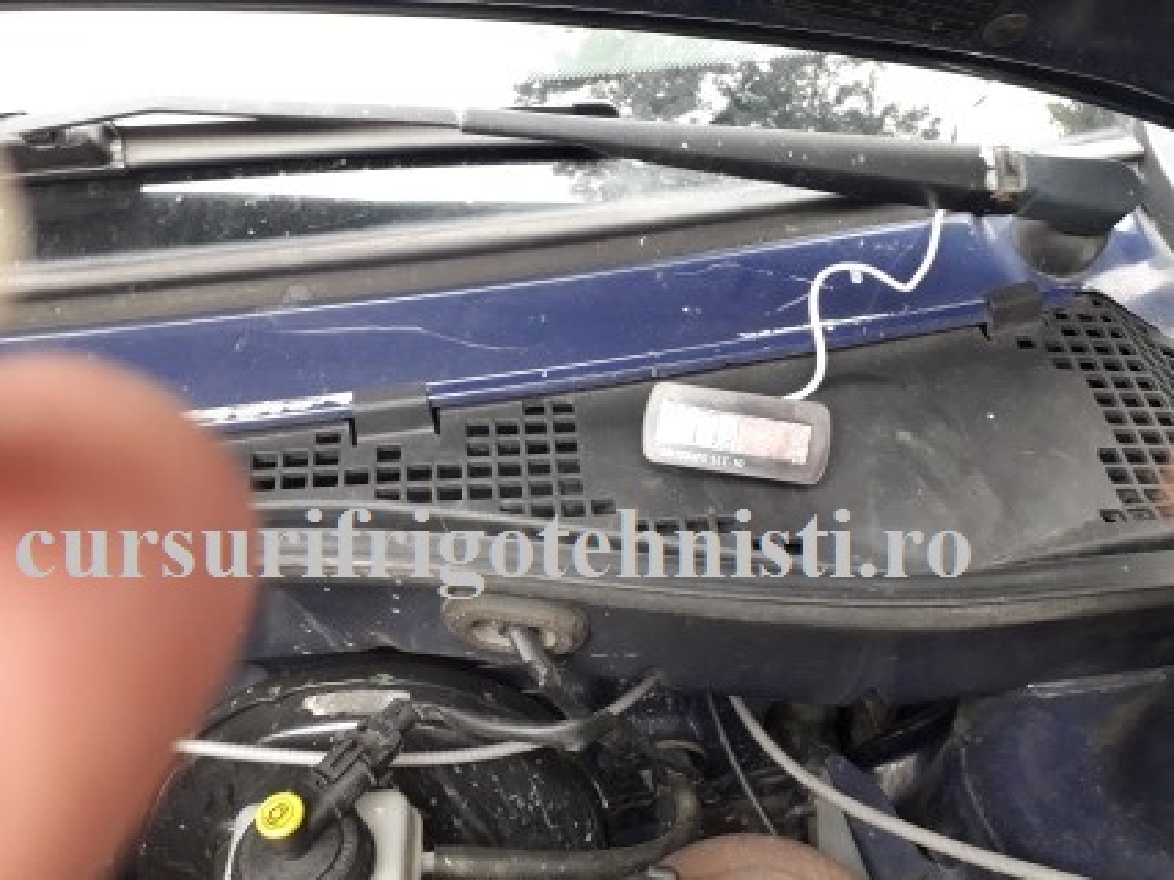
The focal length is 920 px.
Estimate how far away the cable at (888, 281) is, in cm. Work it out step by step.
Opposite edges: (943, 234), (784, 397)
Actual size ≈ 11.6 cm
Size in the image = √((943 − 784)² + (397 − 234)²) = 228 px
Depth = focal length × actual size / size in the image = 920 × 11.6 / 228 = 46.8 cm
